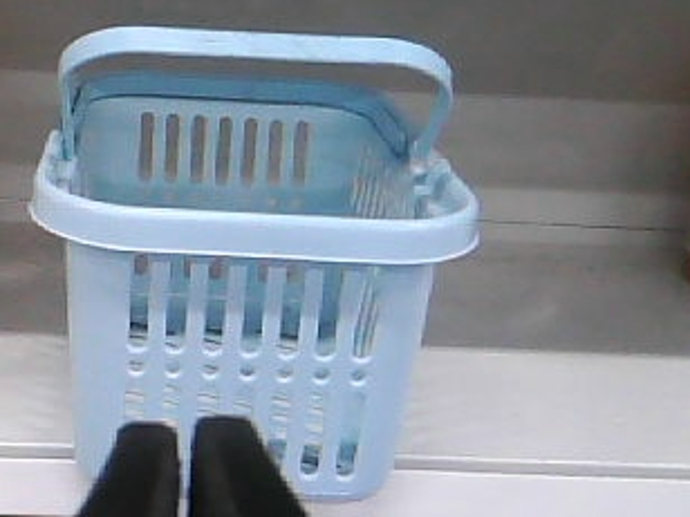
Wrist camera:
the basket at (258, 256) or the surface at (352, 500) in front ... the basket at (258, 256)
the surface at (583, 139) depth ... 90.9 cm
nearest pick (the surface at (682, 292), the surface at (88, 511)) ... the surface at (88, 511)
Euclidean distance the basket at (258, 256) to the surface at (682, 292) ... 49.1 cm
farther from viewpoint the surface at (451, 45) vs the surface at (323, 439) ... the surface at (451, 45)
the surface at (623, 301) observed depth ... 82.7 cm
